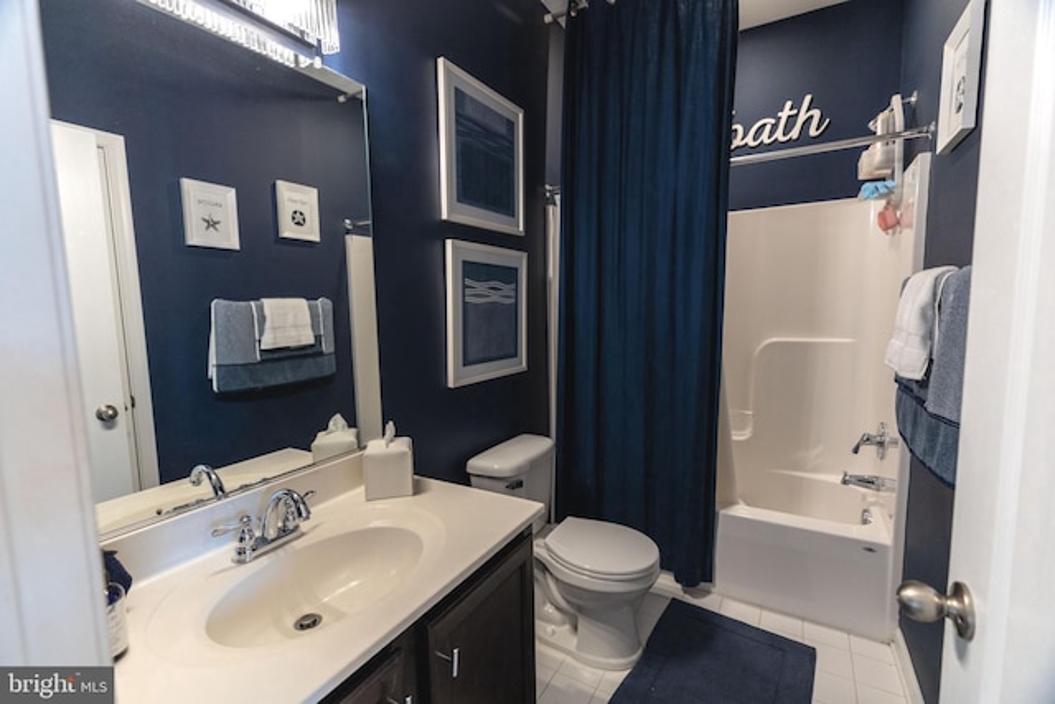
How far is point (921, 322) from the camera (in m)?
1.215
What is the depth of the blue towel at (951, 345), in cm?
103.9
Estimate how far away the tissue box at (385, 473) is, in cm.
132.2
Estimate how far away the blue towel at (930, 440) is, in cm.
112.7
